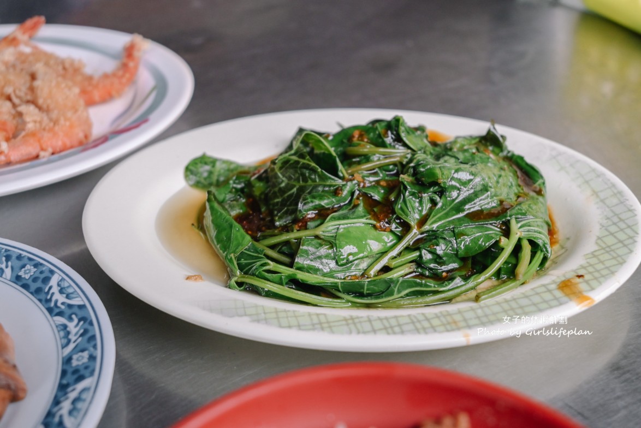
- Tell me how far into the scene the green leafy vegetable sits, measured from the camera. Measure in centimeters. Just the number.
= 39.5
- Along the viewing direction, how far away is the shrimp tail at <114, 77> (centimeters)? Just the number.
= 55.9
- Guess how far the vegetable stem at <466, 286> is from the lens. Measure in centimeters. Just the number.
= 36.9
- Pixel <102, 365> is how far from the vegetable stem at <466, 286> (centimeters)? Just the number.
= 15.1
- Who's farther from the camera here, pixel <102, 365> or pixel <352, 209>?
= pixel <352, 209>
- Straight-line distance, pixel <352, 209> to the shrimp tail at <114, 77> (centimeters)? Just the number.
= 23.7
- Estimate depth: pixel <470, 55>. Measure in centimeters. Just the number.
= 67.9
